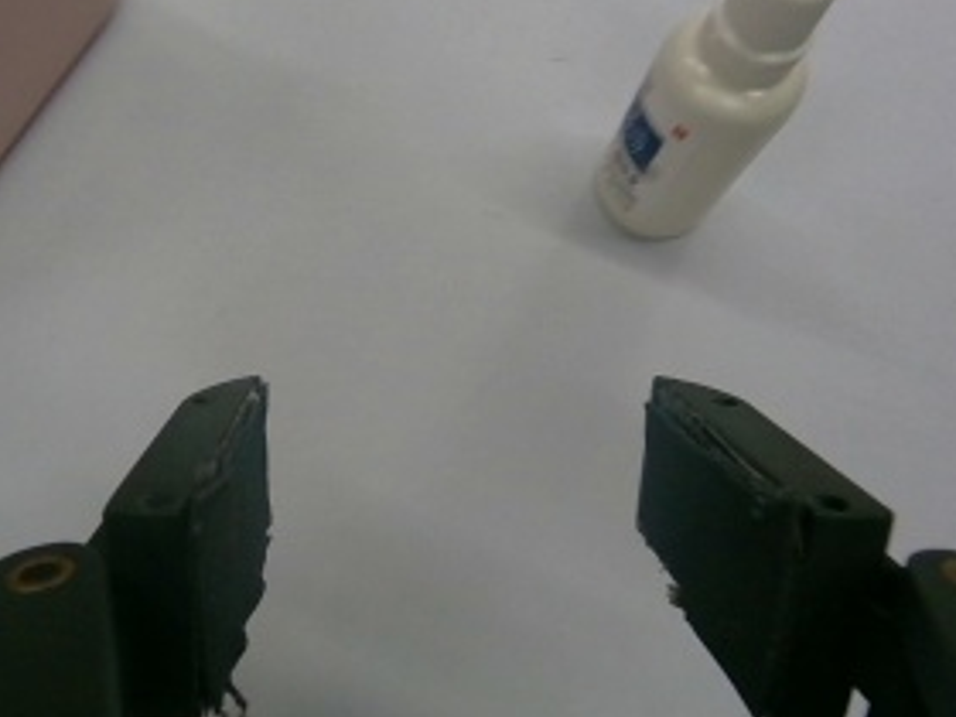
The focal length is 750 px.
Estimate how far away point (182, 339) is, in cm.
18.5
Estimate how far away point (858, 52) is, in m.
0.215
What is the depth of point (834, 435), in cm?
18.4
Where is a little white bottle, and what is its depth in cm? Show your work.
Position in the image: (698, 124)
Edge pixels: (664, 47), (770, 138)
Size in pixels = sqrt((770 - 664)^2 + (138 - 47)^2) = 140 px
Real size ≈ 2.9 cm
Distance from the camera = focal length * real size / size in pixels = 750 * 2.9 / 140 = 15.5 cm
